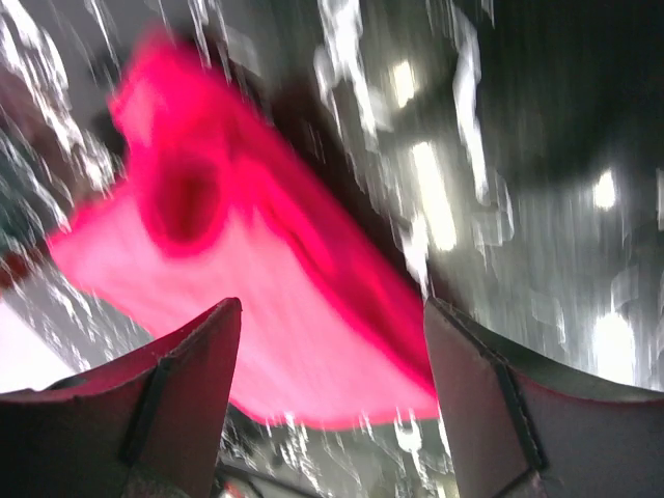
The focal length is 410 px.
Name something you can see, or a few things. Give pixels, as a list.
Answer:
- red t-shirt [239,280]

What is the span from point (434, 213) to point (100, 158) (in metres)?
0.223

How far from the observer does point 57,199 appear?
0.332 meters

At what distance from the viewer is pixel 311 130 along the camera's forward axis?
17.7 centimetres

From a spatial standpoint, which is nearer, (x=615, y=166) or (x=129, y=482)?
(x=129, y=482)

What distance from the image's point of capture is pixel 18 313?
642 mm

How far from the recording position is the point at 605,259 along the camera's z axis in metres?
0.152

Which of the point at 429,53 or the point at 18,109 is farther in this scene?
the point at 18,109

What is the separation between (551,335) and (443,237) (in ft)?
0.225

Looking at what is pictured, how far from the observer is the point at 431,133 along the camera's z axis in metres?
0.153

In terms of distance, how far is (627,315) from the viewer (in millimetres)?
162

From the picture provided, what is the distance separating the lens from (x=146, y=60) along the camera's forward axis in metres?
0.173

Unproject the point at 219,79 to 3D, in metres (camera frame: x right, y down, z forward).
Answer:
(-0.050, -0.075, 0.174)

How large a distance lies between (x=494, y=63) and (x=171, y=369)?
0.129m

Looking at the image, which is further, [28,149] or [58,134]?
[28,149]

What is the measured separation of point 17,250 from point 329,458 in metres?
0.415

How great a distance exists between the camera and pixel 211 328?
113 mm

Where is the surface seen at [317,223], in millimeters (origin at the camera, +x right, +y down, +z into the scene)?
(-8, -13, 183)
